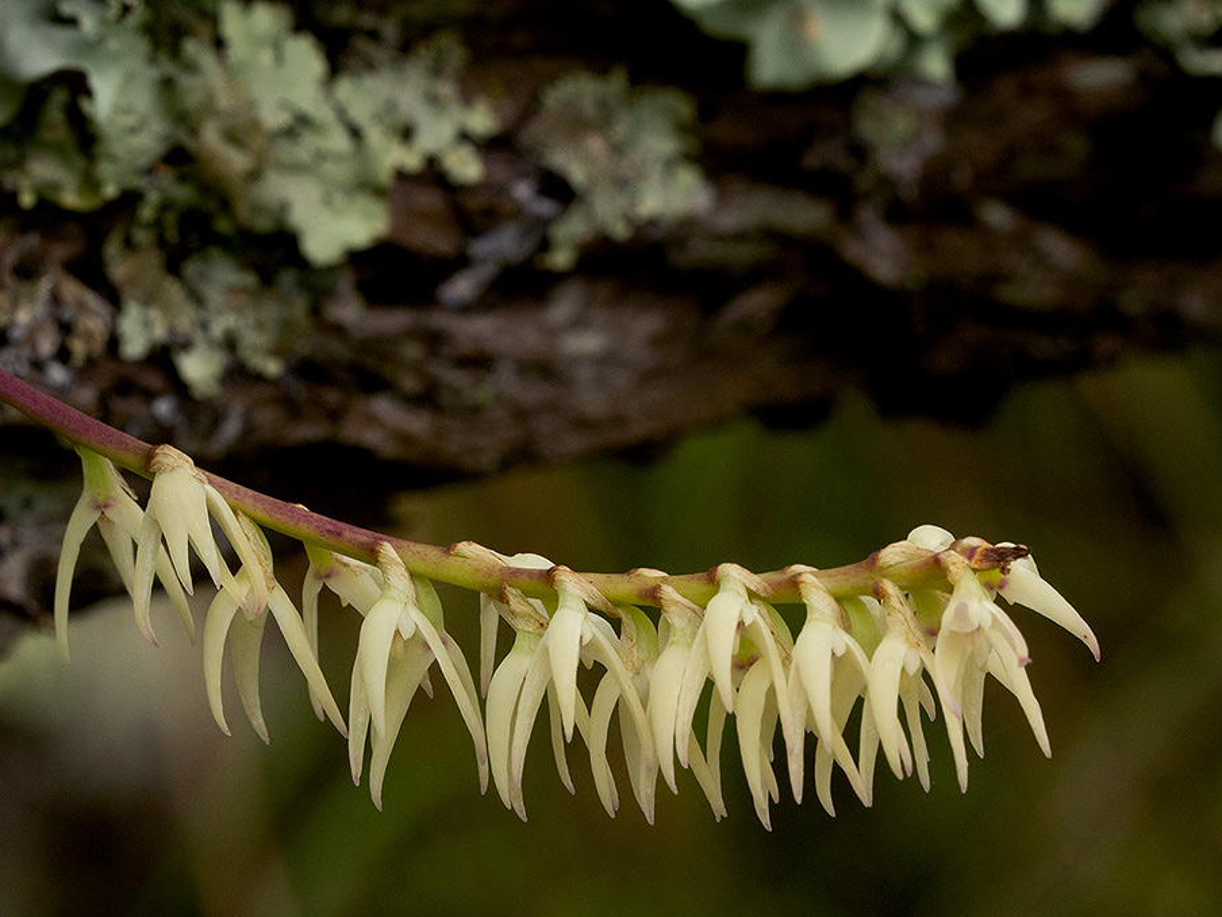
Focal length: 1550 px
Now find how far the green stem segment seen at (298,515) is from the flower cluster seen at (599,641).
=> 2.3 centimeters.
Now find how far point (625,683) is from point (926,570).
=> 2.2 centimeters.
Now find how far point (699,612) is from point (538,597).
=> 1.1 centimeters.
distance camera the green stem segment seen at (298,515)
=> 11.1 centimeters.
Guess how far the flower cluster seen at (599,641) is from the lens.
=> 10.9 centimeters.
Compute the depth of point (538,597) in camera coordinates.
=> 11.0 centimeters.
